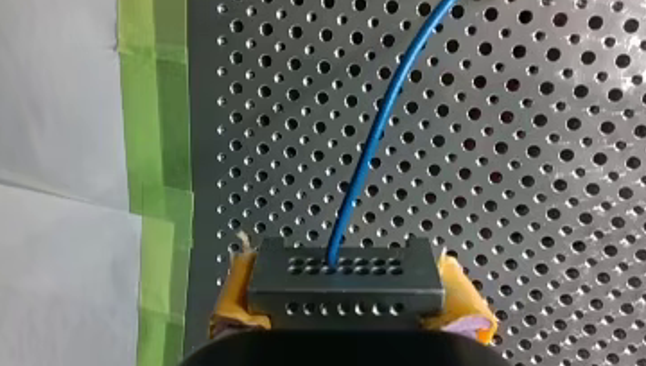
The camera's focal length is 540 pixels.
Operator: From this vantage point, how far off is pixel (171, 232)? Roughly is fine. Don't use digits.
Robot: Forty-two centimetres.
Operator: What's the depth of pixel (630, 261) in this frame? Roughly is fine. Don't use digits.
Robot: Thirty-five centimetres.
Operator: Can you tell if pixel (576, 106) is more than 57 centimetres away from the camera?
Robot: Nope.
